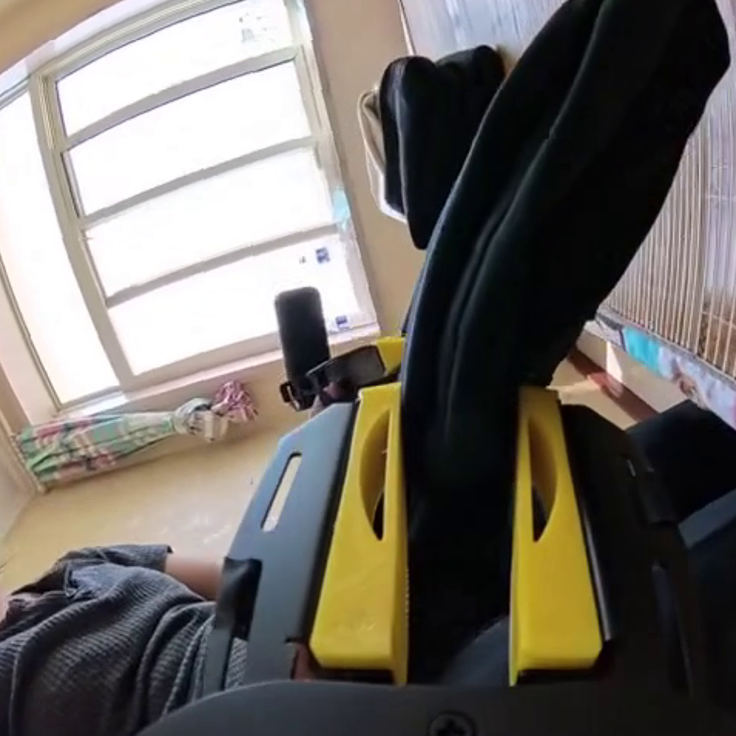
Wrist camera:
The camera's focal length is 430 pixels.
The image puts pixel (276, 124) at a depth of 1.58 m.
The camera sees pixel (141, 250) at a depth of 1.82 m.
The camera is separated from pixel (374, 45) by 1.32 m.
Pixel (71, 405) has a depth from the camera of 2.19 m.
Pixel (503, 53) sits 0.56 m from the camera.
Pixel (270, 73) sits 1.49 m from the camera.
